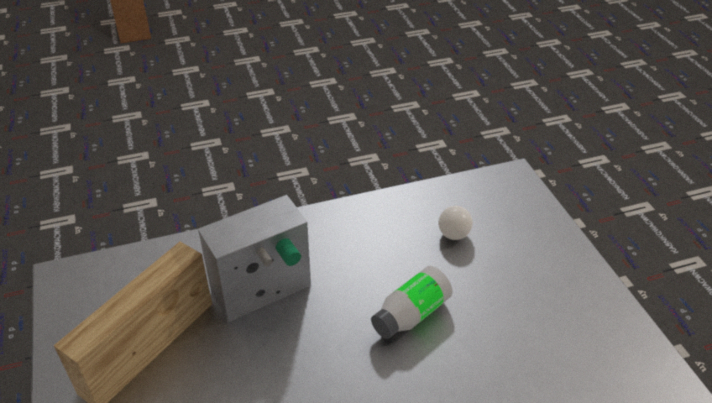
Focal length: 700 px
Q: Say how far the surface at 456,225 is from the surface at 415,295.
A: 13.2 centimetres.
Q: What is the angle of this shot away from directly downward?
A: 47°.
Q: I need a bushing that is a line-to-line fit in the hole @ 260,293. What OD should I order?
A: 1.2 centimetres.
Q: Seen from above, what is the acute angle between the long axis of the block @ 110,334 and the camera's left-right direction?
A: 56°.
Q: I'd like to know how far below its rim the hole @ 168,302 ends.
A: 0.6 centimetres.
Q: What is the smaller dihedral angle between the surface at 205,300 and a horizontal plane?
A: 90°.
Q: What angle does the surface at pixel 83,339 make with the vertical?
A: 90°.
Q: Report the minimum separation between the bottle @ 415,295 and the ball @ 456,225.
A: 7.3 centimetres.
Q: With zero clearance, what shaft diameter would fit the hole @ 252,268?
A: 1.5 centimetres.
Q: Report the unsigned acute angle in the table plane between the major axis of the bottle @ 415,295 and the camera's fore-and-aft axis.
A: 46°.
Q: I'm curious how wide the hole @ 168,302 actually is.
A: 3.1 centimetres.
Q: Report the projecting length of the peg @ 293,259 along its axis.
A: 2.4 centimetres.
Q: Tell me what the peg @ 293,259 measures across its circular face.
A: 1.9 centimetres.
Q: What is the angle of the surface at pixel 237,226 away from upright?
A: 90°.
